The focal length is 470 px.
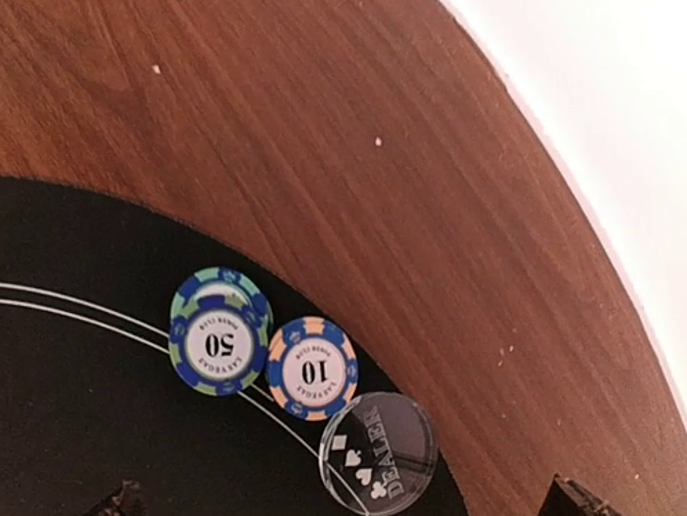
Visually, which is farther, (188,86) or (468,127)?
(468,127)

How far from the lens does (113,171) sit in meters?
0.184

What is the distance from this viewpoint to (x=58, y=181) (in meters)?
0.172

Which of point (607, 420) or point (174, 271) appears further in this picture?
point (607, 420)

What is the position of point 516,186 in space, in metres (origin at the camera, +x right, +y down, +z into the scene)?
(0.116, -0.048, 0.297)

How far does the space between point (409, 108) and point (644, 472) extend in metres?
0.355

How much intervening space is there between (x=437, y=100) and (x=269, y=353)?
192 millimetres

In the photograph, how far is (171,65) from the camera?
20.6cm

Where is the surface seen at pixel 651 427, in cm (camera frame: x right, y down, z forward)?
(27.1, 14.6, 33.0)

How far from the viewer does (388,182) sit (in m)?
0.248

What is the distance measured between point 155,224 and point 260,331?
6.3cm

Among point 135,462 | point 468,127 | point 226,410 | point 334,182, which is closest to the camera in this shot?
point 135,462

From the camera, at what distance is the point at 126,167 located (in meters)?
0.187

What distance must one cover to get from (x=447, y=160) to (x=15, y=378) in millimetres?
250

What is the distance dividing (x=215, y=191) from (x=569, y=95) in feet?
0.869

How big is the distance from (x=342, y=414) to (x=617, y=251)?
0.927 ft

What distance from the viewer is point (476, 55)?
0.311m

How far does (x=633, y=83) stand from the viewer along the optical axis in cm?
26.7

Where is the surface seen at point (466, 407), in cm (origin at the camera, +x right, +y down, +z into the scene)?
(6.8, 8.2, 24.2)

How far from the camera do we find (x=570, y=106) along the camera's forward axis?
31.3 cm

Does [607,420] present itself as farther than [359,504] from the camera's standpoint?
Yes

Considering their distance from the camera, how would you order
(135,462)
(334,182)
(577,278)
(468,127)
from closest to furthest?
(135,462) → (334,182) → (468,127) → (577,278)

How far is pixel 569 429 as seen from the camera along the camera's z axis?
0.910 feet
